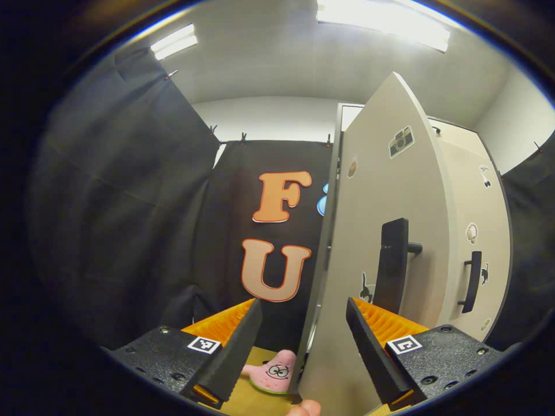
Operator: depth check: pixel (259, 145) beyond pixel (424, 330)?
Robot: Yes.
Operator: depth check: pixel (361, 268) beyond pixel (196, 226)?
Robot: No.
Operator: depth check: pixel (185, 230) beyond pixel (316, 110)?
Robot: No.
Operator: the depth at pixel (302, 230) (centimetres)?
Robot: 76.4 centimeters.
